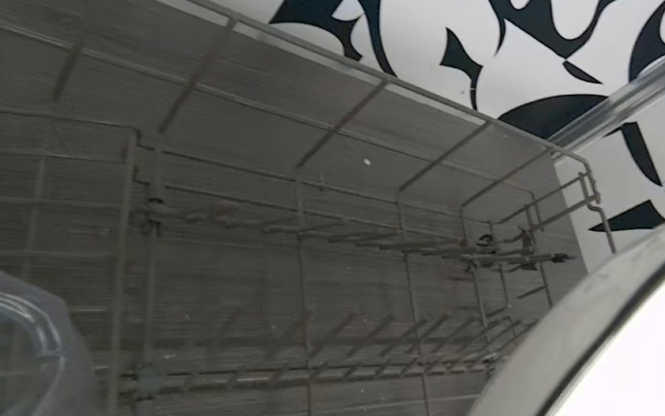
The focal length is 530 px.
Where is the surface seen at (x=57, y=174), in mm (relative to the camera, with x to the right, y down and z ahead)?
(-178, -21, 392)

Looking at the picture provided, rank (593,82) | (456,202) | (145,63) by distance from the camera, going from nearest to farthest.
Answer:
1. (145,63)
2. (456,202)
3. (593,82)

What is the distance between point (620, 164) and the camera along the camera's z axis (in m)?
0.76

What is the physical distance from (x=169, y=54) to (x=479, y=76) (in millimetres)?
415

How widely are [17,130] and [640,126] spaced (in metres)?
0.76

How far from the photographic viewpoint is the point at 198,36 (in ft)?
1.67

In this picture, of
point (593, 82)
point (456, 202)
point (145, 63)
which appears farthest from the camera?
point (593, 82)

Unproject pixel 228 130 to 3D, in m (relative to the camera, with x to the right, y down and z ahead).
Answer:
(-0.085, -0.063, 0.484)

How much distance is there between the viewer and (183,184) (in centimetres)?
43.8

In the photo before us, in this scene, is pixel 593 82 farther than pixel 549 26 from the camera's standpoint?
Yes

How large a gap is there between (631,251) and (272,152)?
414 millimetres

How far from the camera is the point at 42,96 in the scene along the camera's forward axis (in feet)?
1.34

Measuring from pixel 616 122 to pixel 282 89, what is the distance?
21.35 inches

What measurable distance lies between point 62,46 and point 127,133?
0.241 feet

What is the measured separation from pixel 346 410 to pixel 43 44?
1.123ft

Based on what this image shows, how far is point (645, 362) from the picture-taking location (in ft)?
0.52

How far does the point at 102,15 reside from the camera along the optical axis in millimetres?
464

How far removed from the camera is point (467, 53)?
0.67 metres

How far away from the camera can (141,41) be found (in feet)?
1.56

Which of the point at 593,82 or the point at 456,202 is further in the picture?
the point at 593,82

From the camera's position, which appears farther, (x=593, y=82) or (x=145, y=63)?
(x=593, y=82)

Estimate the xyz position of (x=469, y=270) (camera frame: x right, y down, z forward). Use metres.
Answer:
(0.160, 0.066, 0.587)

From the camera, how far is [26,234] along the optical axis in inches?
14.43
